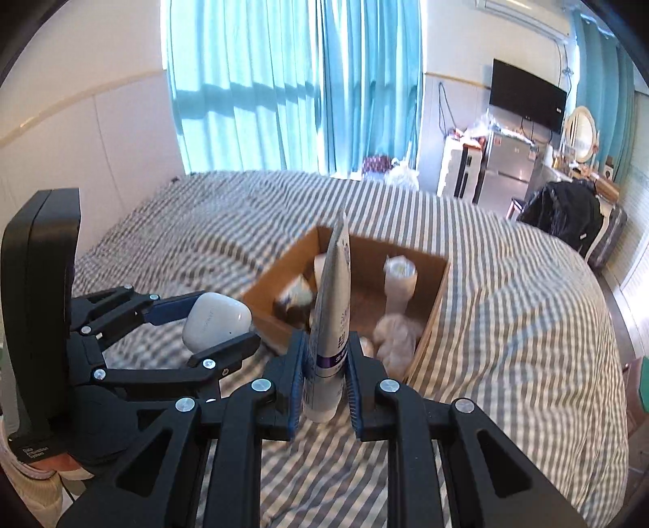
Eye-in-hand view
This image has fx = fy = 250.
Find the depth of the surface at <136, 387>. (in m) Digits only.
0.086
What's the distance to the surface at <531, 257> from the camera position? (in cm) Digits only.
45.1
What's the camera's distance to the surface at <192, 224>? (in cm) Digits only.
52.1
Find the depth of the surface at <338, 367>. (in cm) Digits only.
9.7
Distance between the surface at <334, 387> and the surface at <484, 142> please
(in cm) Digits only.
204.4
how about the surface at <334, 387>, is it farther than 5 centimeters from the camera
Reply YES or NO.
YES.
